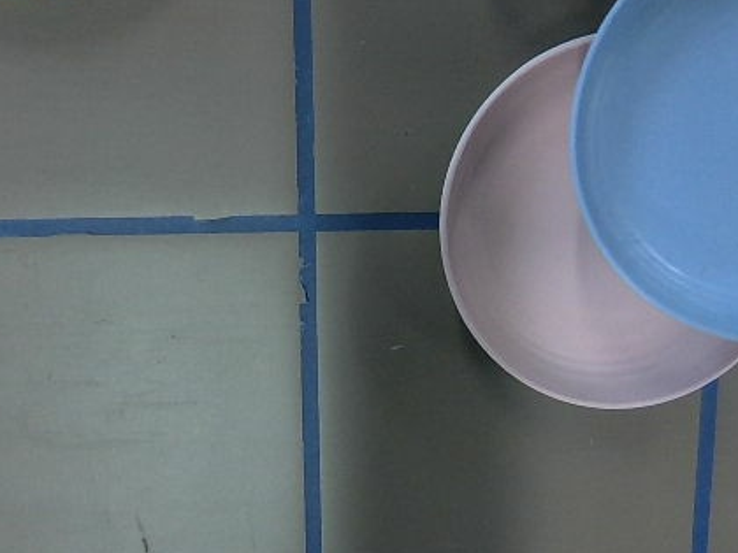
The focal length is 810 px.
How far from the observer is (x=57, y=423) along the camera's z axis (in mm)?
475

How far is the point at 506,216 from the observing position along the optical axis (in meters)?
0.47

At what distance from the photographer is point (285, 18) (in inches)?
17.92

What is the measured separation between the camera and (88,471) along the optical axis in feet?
1.58

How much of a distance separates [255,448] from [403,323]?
0.383 feet

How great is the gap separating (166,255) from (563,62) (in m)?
0.24

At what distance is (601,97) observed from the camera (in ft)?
1.29

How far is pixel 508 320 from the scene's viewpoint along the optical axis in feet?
1.53

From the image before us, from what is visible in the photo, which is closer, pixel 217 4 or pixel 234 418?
pixel 217 4

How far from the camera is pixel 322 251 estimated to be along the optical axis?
0.47 m

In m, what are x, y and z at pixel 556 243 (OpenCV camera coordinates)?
(0.106, -0.019, 0.471)

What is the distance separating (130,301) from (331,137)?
0.489ft

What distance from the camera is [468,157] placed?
44.6 cm

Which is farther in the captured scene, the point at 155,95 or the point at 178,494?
the point at 178,494

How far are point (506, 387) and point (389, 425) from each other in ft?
0.24

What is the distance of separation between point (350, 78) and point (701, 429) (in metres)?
0.30

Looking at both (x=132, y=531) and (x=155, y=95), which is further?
(x=132, y=531)

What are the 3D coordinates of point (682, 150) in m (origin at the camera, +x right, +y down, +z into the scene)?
(0.151, -0.061, 0.402)

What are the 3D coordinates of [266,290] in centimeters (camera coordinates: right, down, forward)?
(-6.0, 0.8, 47.3)

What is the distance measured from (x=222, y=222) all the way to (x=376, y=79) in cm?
11.8

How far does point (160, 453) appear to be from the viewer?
0.48 m
